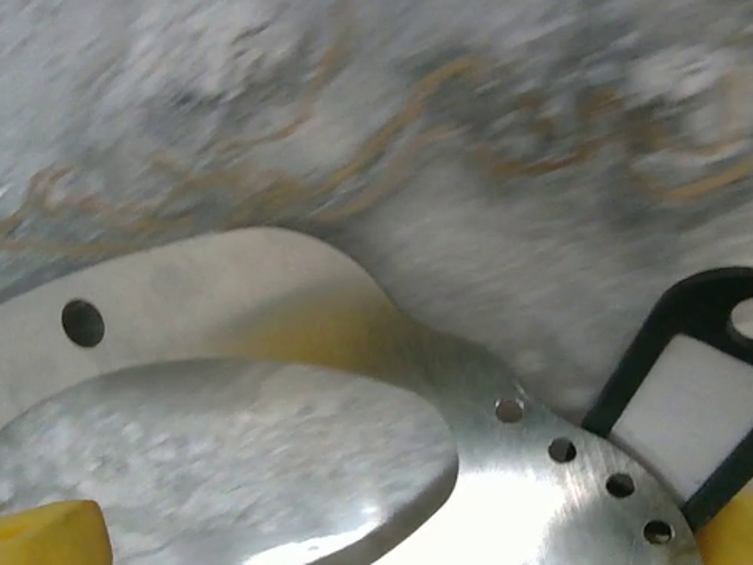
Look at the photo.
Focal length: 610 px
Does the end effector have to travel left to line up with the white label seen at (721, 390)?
No.
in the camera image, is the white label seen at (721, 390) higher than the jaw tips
Yes.
